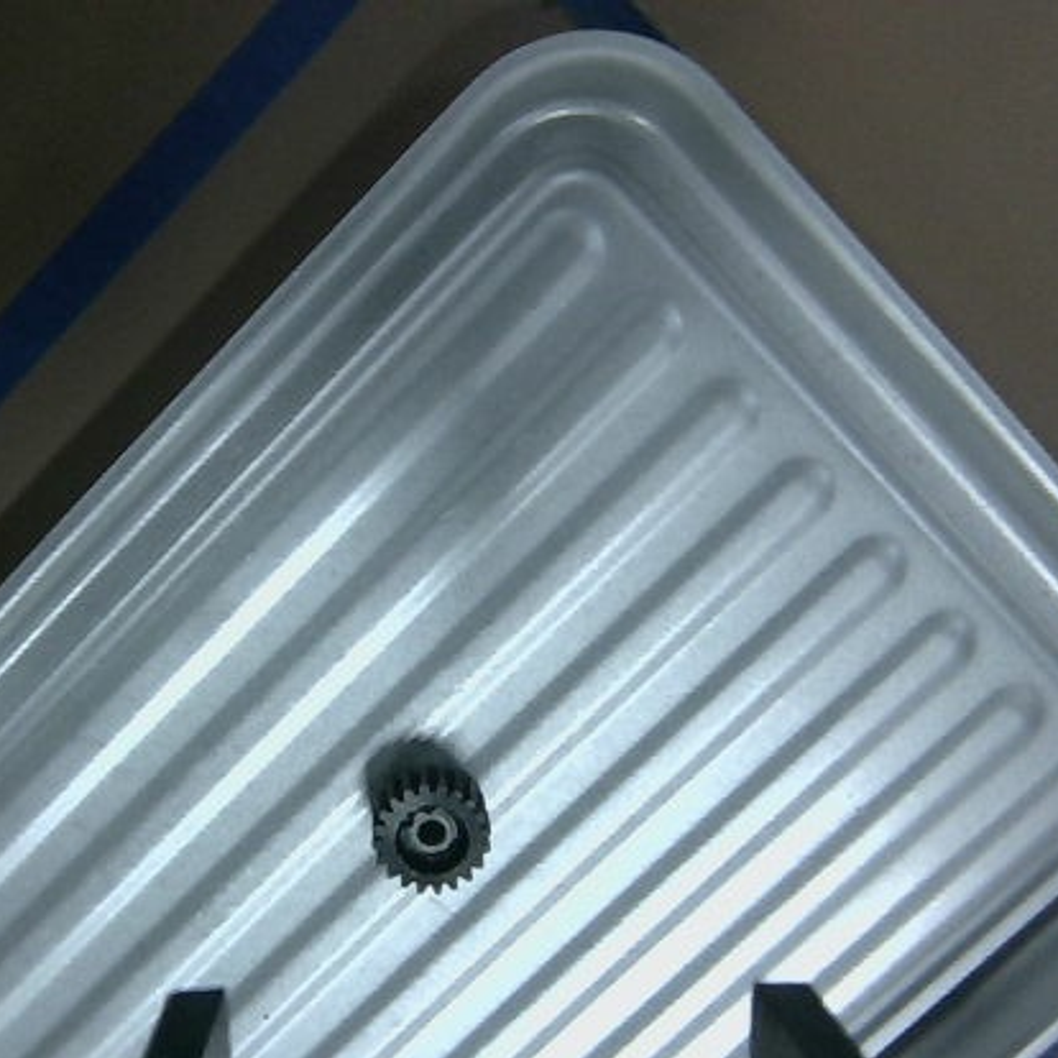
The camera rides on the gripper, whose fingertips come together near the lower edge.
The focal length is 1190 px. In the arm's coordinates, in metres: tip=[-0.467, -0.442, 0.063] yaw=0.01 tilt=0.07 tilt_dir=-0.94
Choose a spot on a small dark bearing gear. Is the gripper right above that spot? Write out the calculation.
Small dark bearing gear: at (425, 834)
Where the gripper would land: (450, 873)
Gap right in the image ≈ -0.005 m
Gap up in the image ≈ 0.006 m
Image right, in the arm's axes = (cos(yaw), sin(yaw)) = (cos(0.01), sin(0.01)) = (1.000, 0.010)
Image up, in the arm's axes = (-sin(yaw), cos(yaw)) = (-0.010, 1.000)
Move = gap right × image right + gap up × image up = -0.005 × (1.000, 0.010) + 0.006 × (-0.010, 1.000) = (-0.005, 0.006) m
New position = tip + move = (-0.467, -0.442) + (-0.005, 0.006) = (-0.472, -0.436) m
Distance to move = √((-0.005)² + 0.006²) = 0.008 m
Lined up (within 0.02 m)? 0.008 < 0.02, so yes
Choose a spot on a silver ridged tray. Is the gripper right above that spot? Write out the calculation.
Silver ridged tray: at (775, 387)
Where the gripper would land: (450, 873)
Gap right in the image ≈ 0.060 m
Gap up in the image ≈ 0.087 m
Image right, in the arm's axes = (cos(yaw), sin(yaw)) = (cos(0.01), sin(0.01)) = (1.000, 0.010)
Image up, in the arm's axes = (-sin(yaw), cos(yaw)) = (-0.010, 1.000)
Move = gap right × image right + gap up × image up = 0.060 × (1.000, 0.010) + 0.087 × (-0.010, 1.000) = (0.059, 0.088) m
New position = tip + move = (-0.467, -0.442) + (0.059, 0.088) = (-0.408, -0.354) m
Distance to move = √(0.059² + 0.088²) = 0.106 m
Lined up (within 0.02 m)? 0.106 ≥ 0.02, so no
